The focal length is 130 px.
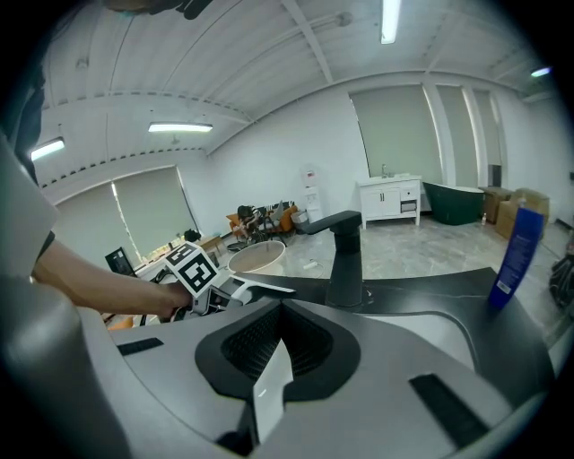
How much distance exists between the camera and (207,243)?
236.3 centimetres

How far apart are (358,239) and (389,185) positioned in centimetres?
221.6

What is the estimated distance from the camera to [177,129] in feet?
4.80

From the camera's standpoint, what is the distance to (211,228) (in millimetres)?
3683

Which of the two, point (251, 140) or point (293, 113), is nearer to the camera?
point (293, 113)

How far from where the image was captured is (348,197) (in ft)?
8.03

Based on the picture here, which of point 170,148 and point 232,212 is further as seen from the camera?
point 232,212

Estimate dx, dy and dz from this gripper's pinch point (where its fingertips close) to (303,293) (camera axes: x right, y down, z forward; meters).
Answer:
(0.053, 0.093, 0.205)

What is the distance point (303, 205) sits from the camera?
292.7 centimetres

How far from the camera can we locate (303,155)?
2.47 m

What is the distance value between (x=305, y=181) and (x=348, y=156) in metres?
0.93

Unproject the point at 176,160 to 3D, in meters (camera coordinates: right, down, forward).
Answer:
(-2.781, -1.893, 2.683)

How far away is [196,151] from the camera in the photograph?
310.3 cm

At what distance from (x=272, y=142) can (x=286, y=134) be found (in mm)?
359

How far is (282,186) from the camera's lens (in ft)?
9.65

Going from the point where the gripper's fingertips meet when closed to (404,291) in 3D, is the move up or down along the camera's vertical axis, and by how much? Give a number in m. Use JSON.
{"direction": "down", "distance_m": 0.069}

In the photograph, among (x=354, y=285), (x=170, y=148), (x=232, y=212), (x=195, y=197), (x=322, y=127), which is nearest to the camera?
(x=354, y=285)

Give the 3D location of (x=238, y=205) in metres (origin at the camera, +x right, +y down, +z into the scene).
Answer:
(-1.323, -0.794, 3.711)

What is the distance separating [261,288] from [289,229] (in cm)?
232.1

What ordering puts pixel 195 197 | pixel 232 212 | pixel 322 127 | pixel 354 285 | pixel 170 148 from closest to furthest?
pixel 354 285
pixel 322 127
pixel 170 148
pixel 195 197
pixel 232 212

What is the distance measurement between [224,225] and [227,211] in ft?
1.49

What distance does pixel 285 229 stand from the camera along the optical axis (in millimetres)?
2594

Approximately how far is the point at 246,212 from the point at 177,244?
211.2 cm

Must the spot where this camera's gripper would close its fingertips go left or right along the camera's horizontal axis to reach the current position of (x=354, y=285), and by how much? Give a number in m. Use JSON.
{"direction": "right", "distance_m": 0.099}

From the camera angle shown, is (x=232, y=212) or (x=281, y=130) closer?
(x=281, y=130)

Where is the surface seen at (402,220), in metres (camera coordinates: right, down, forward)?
(2.096, -0.241, 1.967)

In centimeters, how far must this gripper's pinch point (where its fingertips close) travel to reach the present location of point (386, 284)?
28.2
